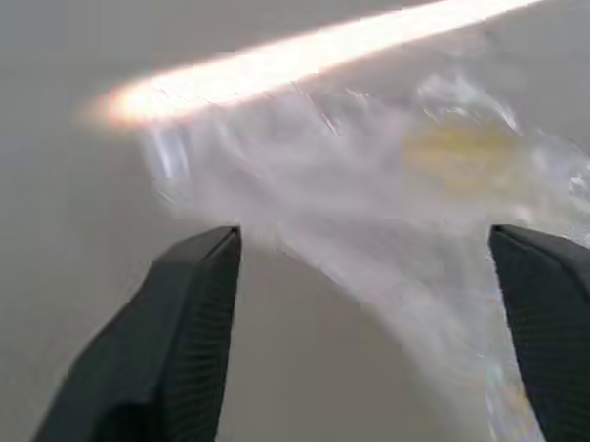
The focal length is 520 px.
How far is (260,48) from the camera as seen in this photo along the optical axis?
0.888 ft

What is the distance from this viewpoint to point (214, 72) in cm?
24.8

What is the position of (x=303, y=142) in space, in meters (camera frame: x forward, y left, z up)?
(0.229, -0.004, 0.035)

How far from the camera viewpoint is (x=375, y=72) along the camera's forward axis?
28.1cm

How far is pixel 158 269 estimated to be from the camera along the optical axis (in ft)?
0.258

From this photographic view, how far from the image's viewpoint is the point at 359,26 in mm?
310

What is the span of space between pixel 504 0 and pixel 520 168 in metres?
0.212

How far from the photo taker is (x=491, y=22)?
0.364 metres

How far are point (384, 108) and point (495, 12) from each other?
0.188 meters

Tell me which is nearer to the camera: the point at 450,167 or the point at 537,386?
the point at 537,386

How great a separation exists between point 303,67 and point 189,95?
6.7 cm

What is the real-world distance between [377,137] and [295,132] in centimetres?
4.1

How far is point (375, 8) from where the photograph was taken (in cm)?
33.3

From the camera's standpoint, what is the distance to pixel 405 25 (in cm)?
32.6

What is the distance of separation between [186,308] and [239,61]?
0.691 feet

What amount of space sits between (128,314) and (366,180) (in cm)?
16.6

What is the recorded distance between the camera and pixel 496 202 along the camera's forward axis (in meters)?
0.237

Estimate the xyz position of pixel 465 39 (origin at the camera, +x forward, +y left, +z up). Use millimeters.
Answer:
(335, -113, 121)

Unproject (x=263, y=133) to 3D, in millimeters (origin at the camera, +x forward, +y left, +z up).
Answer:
(227, 14, 39)
